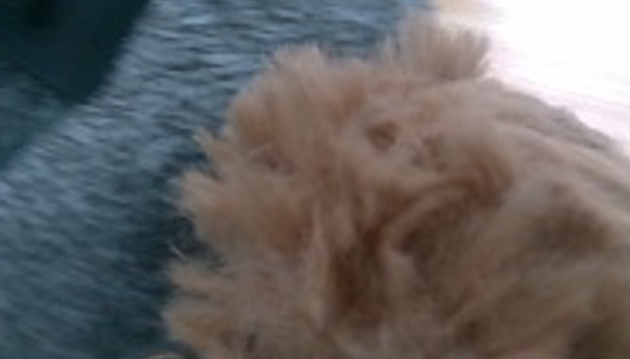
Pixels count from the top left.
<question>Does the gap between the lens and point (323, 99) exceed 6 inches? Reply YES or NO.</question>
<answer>NO.</answer>
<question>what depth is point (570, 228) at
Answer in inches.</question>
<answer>2.8</answer>
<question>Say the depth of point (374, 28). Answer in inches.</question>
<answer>5.1</answer>
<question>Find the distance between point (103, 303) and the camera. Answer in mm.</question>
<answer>119</answer>
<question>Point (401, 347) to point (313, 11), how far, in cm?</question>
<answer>7.3</answer>
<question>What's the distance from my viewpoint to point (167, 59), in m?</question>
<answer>0.120</answer>
